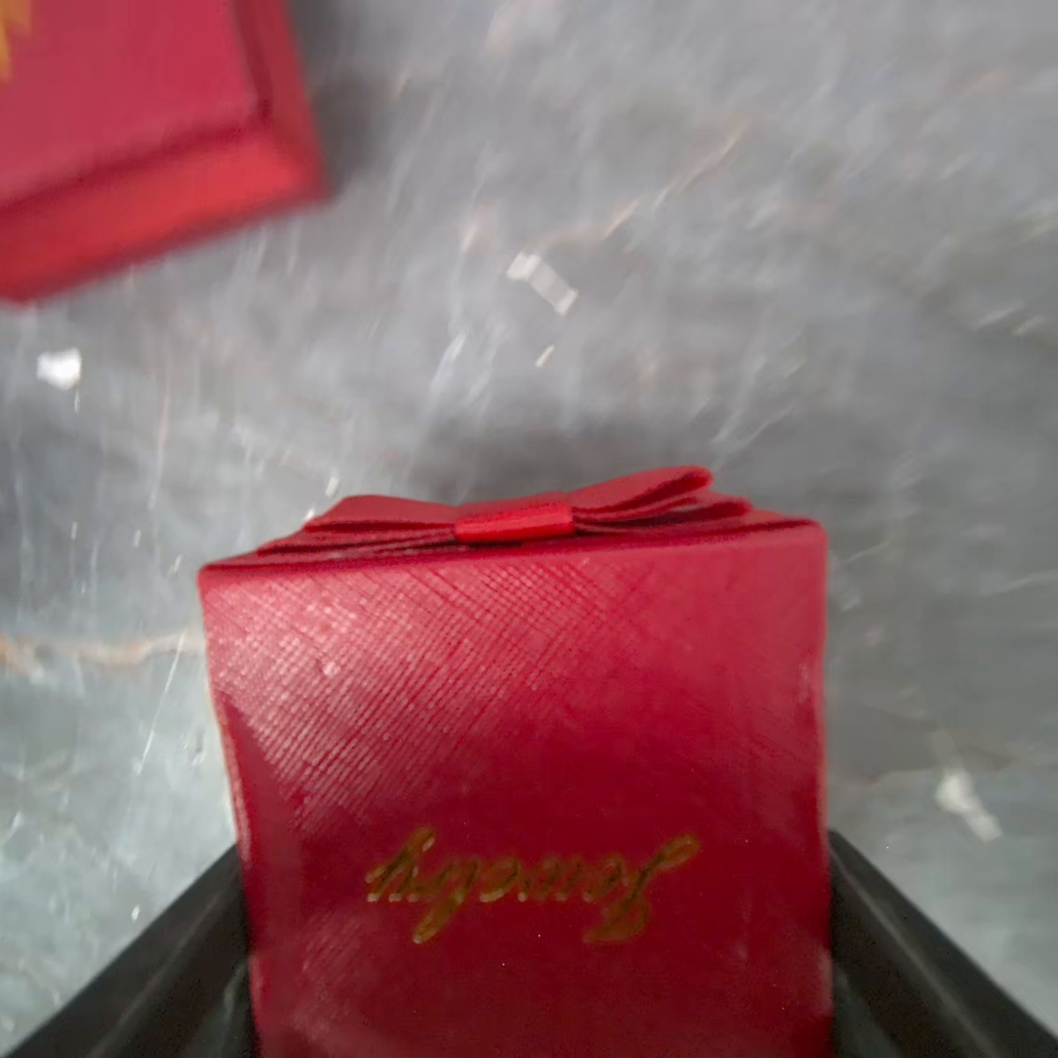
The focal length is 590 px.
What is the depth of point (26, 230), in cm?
11.1
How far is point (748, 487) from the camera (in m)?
0.125
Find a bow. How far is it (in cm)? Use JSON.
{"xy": [598, 516], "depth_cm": 7.9}
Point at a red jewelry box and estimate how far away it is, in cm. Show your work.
Pixel: (522, 689)
Edge pixels: (229, 769), (821, 762)
Size in the image = sqrt((821 - 229)**2 + (769 - 762)**2) = 592 px
Real size ~ 7.5 cm
Distance = focal length * real size / size in the image = 590 * 7.5 / 592 = 7.5 cm
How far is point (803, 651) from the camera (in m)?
0.074
